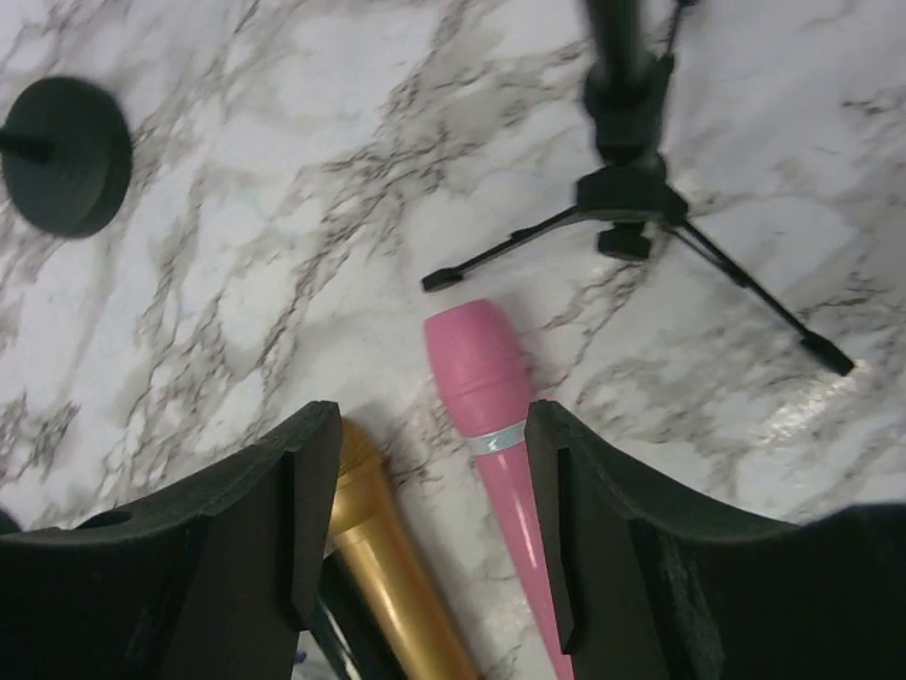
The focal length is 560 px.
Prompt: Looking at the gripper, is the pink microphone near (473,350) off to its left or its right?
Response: right

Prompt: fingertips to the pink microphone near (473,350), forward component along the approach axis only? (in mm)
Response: 80

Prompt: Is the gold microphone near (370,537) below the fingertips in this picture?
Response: yes

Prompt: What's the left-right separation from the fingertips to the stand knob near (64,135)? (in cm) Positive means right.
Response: -25.3

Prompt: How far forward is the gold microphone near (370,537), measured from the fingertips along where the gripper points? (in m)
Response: 0.027

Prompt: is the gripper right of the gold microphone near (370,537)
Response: yes

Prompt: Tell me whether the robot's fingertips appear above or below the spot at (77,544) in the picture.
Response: above

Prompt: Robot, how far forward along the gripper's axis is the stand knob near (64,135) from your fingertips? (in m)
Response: 0.262

